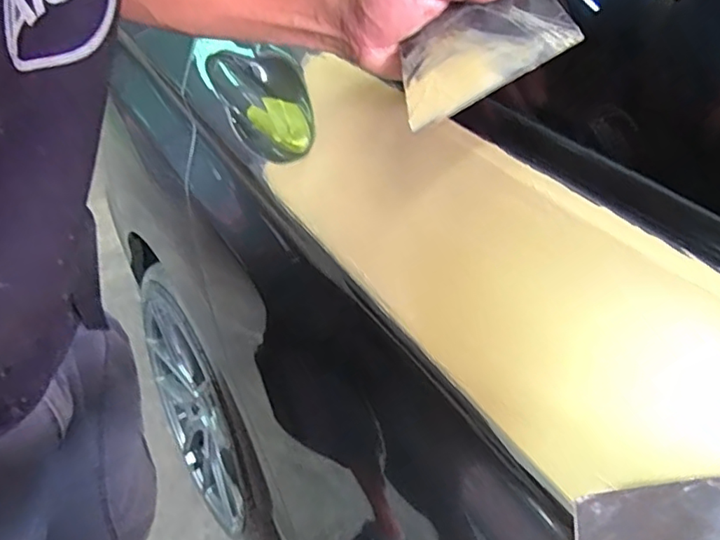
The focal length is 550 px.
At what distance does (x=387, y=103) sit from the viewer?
1.529ft

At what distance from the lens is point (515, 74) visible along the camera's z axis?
345 millimetres

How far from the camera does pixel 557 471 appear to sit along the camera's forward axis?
316 mm

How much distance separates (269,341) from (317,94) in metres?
0.417

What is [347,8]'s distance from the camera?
1.331 ft

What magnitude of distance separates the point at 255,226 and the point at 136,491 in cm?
36.8

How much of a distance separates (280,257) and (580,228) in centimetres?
45.9

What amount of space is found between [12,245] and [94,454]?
37.6 centimetres

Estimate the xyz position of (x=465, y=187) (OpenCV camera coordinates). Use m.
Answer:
(0.077, -0.060, 0.396)

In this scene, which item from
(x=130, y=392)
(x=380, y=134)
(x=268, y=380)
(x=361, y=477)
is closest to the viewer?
(x=380, y=134)

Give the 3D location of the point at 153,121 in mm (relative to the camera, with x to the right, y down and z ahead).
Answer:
(-272, -199, 781)

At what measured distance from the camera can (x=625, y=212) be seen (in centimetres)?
30.4

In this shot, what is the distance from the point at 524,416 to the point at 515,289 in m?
0.081

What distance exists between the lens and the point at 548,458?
32.1cm

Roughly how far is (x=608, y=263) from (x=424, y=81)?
0.601 ft

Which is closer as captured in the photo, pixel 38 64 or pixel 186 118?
pixel 38 64

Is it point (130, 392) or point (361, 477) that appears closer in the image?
point (130, 392)

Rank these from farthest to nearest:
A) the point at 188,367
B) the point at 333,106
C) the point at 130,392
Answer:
the point at 188,367 → the point at 130,392 → the point at 333,106

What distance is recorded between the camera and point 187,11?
0.446 m

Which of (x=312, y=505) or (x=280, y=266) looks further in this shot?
(x=312, y=505)

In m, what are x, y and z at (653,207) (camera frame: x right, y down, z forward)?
(0.167, -0.036, 0.295)

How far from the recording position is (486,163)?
37.9 cm

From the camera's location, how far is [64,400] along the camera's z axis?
0.527 metres
